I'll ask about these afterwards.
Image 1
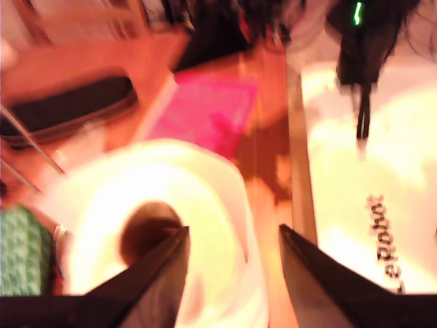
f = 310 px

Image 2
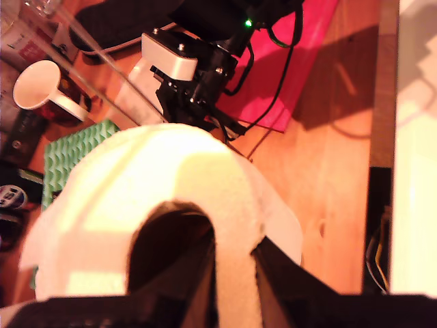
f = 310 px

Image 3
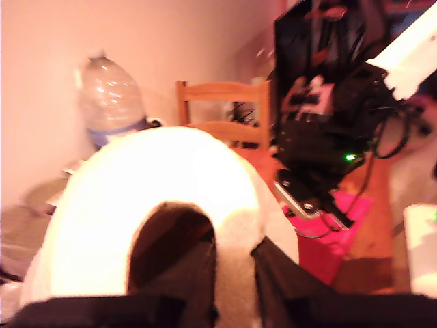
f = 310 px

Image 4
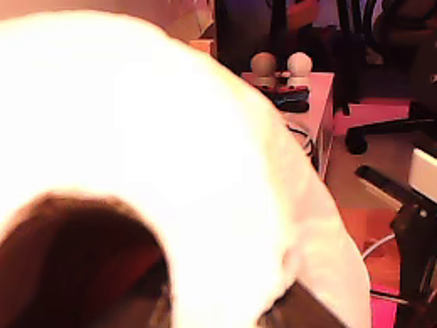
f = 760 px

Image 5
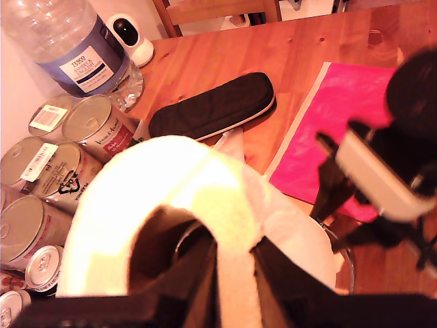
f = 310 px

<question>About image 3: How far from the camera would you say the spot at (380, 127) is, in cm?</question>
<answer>The spot at (380, 127) lies at roughly 41 cm from the camera.</answer>
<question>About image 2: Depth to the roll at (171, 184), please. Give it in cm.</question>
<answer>The roll at (171, 184) lies at roughly 11 cm from the camera.</answer>
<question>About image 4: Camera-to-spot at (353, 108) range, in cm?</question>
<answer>Relative to the camera, the spot at (353, 108) sits at a depth of 338 cm.</answer>
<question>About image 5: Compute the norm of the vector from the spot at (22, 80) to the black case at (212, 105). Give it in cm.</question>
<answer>The actual distance between the spot at (22, 80) and the black case at (212, 105) is close to 39 cm.</answer>
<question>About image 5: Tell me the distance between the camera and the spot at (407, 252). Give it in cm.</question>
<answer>Looking through the camera, the spot at (407, 252) is about 36 cm away.</answer>
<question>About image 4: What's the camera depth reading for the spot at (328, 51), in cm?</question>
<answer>The spot at (328, 51) lies at roughly 321 cm from the camera.</answer>
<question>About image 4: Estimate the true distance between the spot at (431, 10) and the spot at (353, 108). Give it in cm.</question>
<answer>The real-world distance between the spot at (431, 10) and the spot at (353, 108) is approximately 59 cm.</answer>
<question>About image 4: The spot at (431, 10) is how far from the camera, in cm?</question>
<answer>In camera coordinates, the spot at (431, 10) has a depth of 297 cm.</answer>
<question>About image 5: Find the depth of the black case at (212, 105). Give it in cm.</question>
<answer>Relative to the camera, the black case at (212, 105) sits at a depth of 55 cm.</answer>
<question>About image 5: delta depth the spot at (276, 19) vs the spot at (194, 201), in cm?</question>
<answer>Seen from the camera, the spot at (276, 19) lies further off than the spot at (194, 201) by about 65 cm.</answer>
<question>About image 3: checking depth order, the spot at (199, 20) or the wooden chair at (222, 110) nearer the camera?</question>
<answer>Of the spot at (199, 20) and the wooden chair at (222, 110), nearest the camera position is the spot at (199, 20).</answer>
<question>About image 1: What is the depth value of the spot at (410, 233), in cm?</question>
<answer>The depth of the spot at (410, 233) is 36 cm.</answer>
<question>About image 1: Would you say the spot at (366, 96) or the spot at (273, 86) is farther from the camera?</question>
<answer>Given the spot at (366, 96) and the spot at (273, 86), the farther one from the lens is the spot at (273, 86).</answer>
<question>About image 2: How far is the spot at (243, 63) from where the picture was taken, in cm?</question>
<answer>Measured from the camera, the spot at (243, 63) is 46 cm away.</answer>
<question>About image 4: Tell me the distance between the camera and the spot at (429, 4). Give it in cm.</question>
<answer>Seen from the camera, the spot at (429, 4) lies at a depth of 296 cm.</answer>
